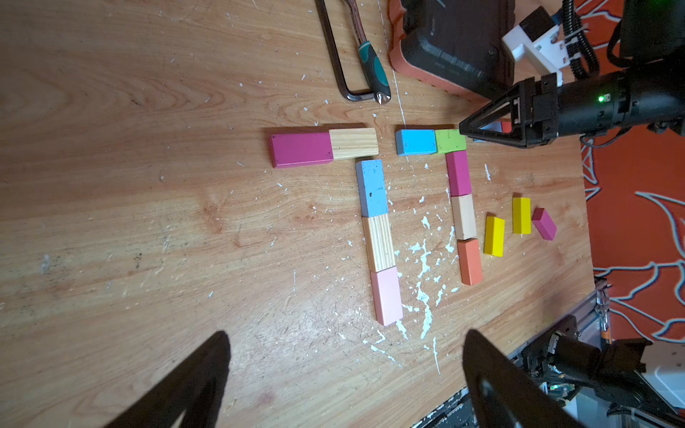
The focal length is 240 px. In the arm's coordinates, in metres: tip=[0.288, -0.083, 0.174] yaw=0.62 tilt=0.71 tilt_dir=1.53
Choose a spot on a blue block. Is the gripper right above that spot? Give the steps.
Blue block: at (369, 168)
Where the gripper would land: (270, 274)
Offset right in the image ≈ 0.104 m
Offset up in the image ≈ 0.105 m
Image right, in the arm's axes = (cos(yaw), sin(yaw)) = (cos(0.62), sin(0.62)) = (0.814, 0.581)
Image up, in the arm's axes = (-sin(yaw), cos(yaw)) = (-0.581, 0.814)
Move = offset right × image right + offset up × image up = 0.104 × (0.814, 0.581) + 0.105 × (-0.581, 0.814) = (0.024, 0.146) m
New position = tip + move = (0.288, -0.083) + (0.024, 0.146) = (0.312, 0.063) m
Length of the move = √(0.024² + 0.146²) = 0.148 m
Lined up (within 0.02 m)? 0.148 ≥ 0.02, so no
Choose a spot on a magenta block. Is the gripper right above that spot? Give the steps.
Magenta block: at (296, 149)
Where the gripper would land: (270, 274)
Offset right in the image ≈ 0.018 m
Offset up in the image ≈ 0.113 m
Image right, in the arm's axes = (cos(yaw), sin(yaw)) = (cos(0.62), sin(0.62)) = (0.814, 0.581)
Image up, in the arm's axes = (-sin(yaw), cos(yaw)) = (-0.581, 0.814)
Move = offset right × image right + offset up × image up = 0.018 × (0.814, 0.581) + 0.113 × (-0.581, 0.814) = (-0.051, 0.102) m
New position = tip + move = (0.288, -0.083) + (-0.051, 0.102) = (0.237, 0.019) m
Length of the move = √((-0.051)² + 0.102²) = 0.114 m
Lined up (within 0.02 m)? 0.114 ≥ 0.02, so no
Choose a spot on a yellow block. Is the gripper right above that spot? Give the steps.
Yellow block: at (522, 202)
Where the gripper would land: (270, 274)
Offset right in the image ≈ 0.419 m
Offset up in the image ≈ 0.081 m
Image right, in the arm's axes = (cos(yaw), sin(yaw)) = (cos(0.62), sin(0.62)) = (0.814, 0.581)
Image up, in the arm's axes = (-sin(yaw), cos(yaw)) = (-0.581, 0.814)
Move = offset right × image right + offset up × image up = 0.419 × (0.814, 0.581) + 0.081 × (-0.581, 0.814) = (0.294, 0.309) m
New position = tip + move = (0.288, -0.083) + (0.294, 0.309) = (0.582, 0.226) m
Length of the move = √(0.294² + 0.309²) = 0.427 m
Lined up (within 0.02 m)? 0.427 ≥ 0.02, so no
